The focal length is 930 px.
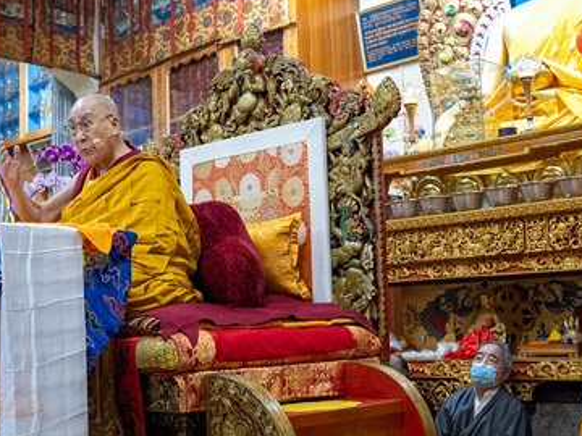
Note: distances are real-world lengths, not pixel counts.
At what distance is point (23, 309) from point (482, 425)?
2.82 metres

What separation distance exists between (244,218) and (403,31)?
161 inches

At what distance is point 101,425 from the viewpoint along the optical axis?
300cm

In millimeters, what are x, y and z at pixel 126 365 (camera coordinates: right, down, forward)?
(-564, 508, 3175)

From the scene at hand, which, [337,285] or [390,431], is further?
[337,285]

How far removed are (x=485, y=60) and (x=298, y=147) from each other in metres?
3.12

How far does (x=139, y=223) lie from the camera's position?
353 cm

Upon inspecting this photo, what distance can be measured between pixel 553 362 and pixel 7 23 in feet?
20.5

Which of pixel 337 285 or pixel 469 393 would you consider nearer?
pixel 337 285

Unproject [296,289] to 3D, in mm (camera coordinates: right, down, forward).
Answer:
(24, 316, 4073)

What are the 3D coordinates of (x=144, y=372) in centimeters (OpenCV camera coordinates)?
(-49, 52, 312)

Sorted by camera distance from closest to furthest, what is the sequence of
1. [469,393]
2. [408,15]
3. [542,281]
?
[469,393]
[542,281]
[408,15]

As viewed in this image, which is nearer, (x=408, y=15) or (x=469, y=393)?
(x=469, y=393)

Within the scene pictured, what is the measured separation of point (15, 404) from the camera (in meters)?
2.62

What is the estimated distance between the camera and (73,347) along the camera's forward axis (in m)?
2.80

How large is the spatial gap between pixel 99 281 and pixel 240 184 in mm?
1534

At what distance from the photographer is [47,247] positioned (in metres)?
2.79

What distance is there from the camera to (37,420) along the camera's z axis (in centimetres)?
266

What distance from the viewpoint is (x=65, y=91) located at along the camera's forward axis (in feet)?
34.6

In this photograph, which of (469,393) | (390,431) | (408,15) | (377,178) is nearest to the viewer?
(390,431)

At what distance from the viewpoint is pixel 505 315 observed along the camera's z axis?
6130mm

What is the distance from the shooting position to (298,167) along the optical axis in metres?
4.25

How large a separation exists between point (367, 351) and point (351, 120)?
1.03m
